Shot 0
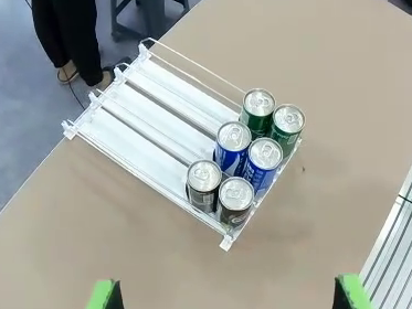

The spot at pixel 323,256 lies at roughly 657 millimeters from the camera.
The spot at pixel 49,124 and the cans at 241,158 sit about 1413 millimeters from each other.
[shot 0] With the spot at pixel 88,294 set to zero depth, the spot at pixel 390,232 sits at 191 millimeters.
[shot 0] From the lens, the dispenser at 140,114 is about 758 millimeters away.
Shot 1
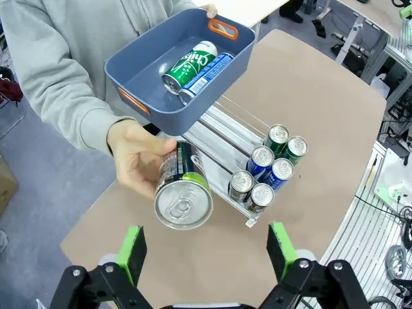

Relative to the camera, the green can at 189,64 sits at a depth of 424 millimeters.
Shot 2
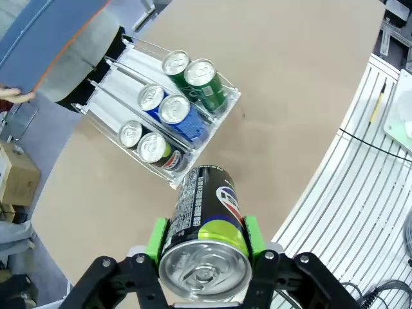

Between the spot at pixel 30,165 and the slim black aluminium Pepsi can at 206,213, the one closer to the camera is the slim black aluminium Pepsi can at 206,213.
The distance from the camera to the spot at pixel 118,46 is 647 millimeters.
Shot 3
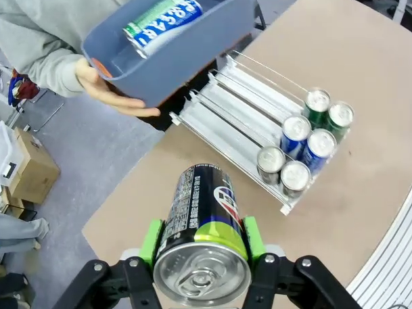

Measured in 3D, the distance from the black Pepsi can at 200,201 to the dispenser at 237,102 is 513 millimeters.
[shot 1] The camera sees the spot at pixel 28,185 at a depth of 1534 millimeters.
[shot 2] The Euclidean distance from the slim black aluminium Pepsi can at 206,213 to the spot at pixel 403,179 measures 642 millimeters.
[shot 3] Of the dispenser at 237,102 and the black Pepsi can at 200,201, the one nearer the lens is the black Pepsi can.
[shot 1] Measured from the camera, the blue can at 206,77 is 408 millimeters away.
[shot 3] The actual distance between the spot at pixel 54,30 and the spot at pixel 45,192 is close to 1868 millimeters.
